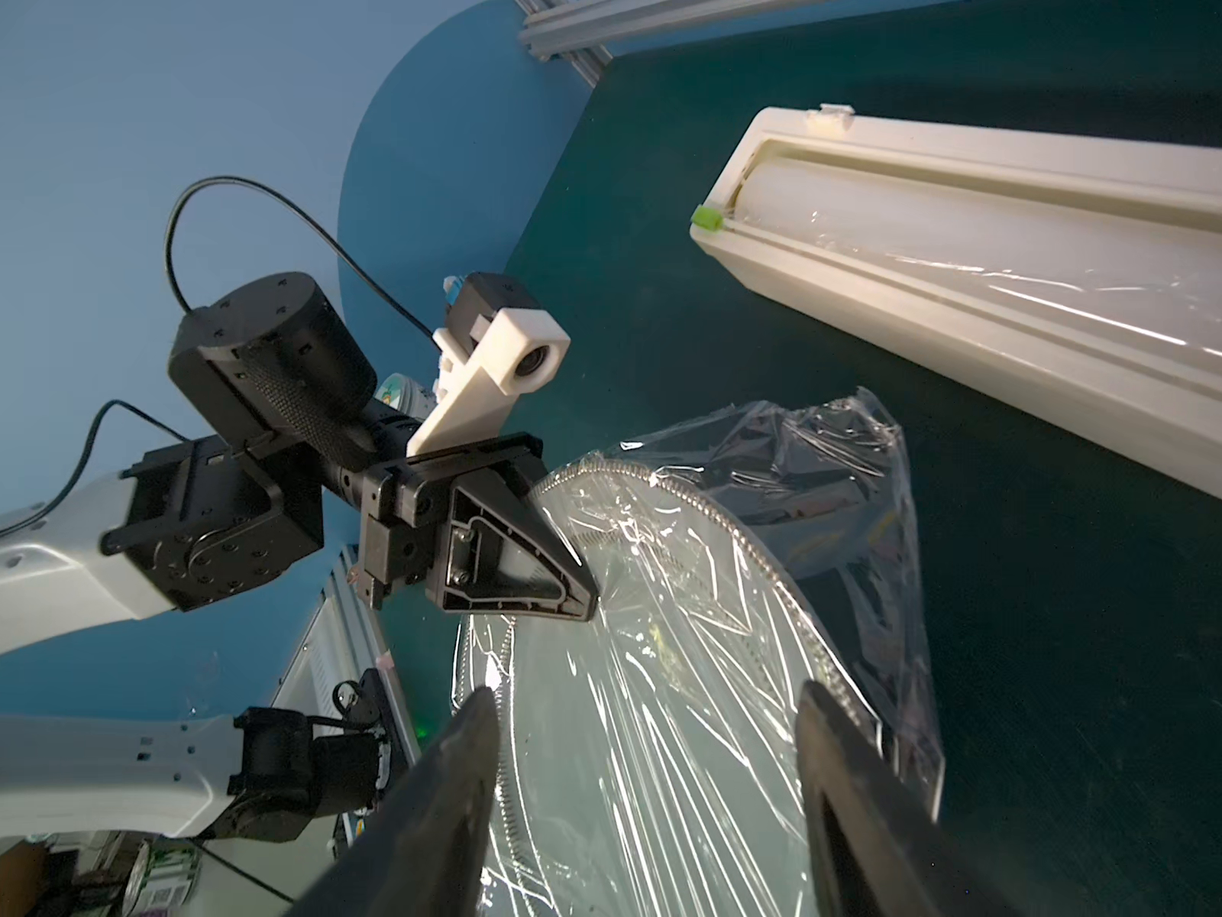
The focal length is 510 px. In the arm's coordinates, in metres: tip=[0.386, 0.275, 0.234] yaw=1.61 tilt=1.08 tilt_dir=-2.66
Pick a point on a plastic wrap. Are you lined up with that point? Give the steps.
Plastic wrap: at (745, 513)
Going straight down, the gripper lands at: (930, 728)
Gap right in the picture ≈ -0.008 m
Gap up in the picture ≈ 0.058 m
Picture right, in the arm's axes = (cos(yaw), sin(yaw)) = (cos(1.61), sin(1.61)) = (-0.039, 0.999)
Picture up, in the arm's axes = (-sin(yaw), cos(yaw)) = (-0.999, -0.039)
Move = gap right × picture right + gap up × picture up = -0.008 × (-0.039, 0.999) + 0.058 × (-0.999, -0.039) = (-0.058, -0.010) m
Goal = tip + move = (0.386, 0.275) + (-0.058, -0.010) = (0.328, 0.265) m
Length of the move = √((-0.058)² + (-0.010)²) = 0.059 m
Lined up (within 0.02 m)? 0.059 ≥ 0.02, so no
